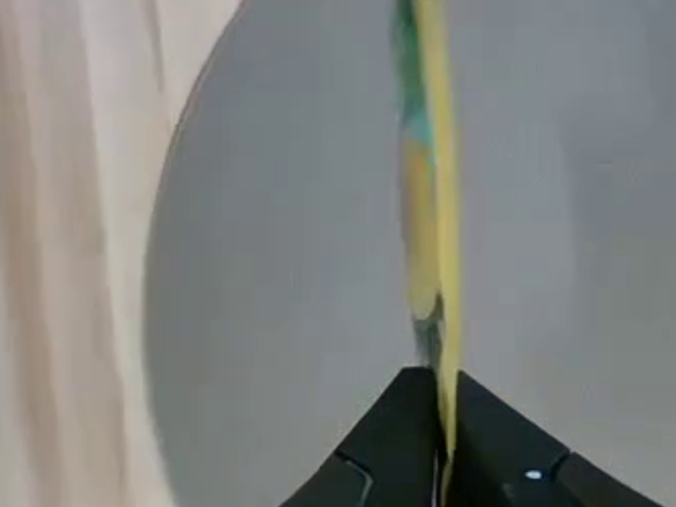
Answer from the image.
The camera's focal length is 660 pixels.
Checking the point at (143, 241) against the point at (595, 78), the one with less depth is the point at (595, 78).
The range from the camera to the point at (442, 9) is 24.1 centimetres.
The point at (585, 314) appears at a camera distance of 21.1 centimetres.
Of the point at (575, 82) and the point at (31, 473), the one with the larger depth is the point at (31, 473).
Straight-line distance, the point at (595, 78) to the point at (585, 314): 7.7 centimetres.
